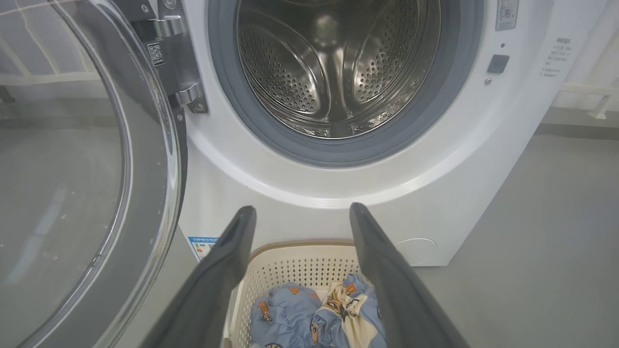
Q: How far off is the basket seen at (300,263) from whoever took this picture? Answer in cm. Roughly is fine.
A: 49
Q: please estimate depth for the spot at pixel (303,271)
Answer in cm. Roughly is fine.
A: 50
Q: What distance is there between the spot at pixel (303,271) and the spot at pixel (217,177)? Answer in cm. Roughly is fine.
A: 27
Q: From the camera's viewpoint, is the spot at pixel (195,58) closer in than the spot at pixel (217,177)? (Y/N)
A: Y.
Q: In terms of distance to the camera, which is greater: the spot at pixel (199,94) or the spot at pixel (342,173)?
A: spot at pixel (342,173)
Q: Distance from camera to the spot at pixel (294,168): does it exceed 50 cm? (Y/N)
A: N.
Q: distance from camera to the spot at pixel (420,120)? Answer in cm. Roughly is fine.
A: 35
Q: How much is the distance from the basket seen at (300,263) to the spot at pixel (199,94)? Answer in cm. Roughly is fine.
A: 36
